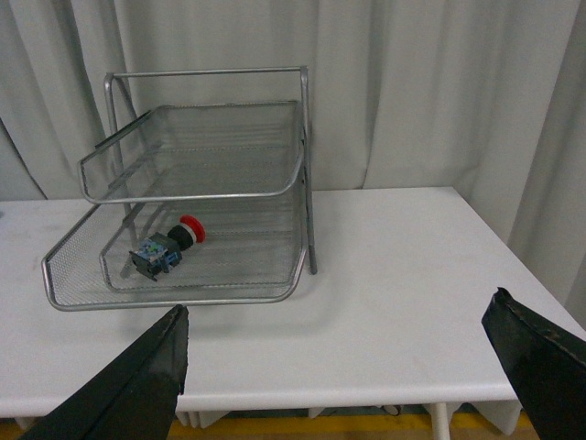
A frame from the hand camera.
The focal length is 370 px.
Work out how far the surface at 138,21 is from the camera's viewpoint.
~57.4 cm

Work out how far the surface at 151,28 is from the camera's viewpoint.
~57.8 cm

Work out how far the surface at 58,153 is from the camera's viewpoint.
~70.6 cm

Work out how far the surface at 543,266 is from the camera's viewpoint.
~77.7 cm

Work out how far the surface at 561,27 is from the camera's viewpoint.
~55.3 cm

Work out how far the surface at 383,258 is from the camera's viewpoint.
~55.7 cm

